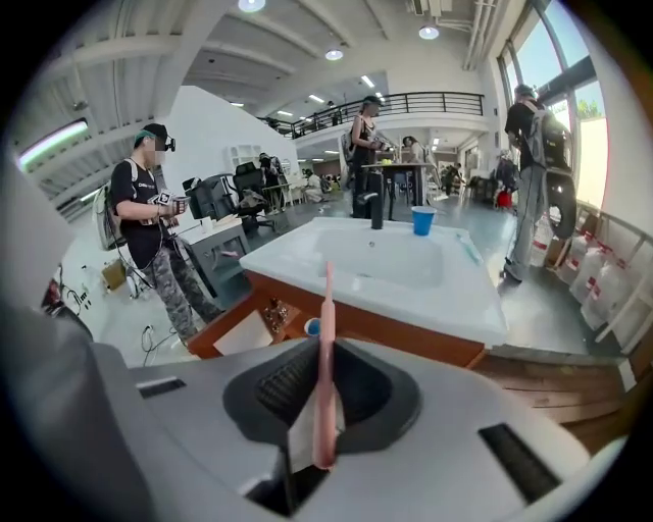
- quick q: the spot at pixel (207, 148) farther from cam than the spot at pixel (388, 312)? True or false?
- True.
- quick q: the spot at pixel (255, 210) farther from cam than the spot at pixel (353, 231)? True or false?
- True.
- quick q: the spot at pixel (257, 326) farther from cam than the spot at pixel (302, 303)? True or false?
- True.
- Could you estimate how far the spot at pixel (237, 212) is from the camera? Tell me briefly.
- Its depth is about 2.176 meters.
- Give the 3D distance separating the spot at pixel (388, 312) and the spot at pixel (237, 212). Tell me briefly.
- Approximately 2.631 meters.
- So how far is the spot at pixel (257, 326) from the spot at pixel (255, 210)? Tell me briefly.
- About 2.133 meters.
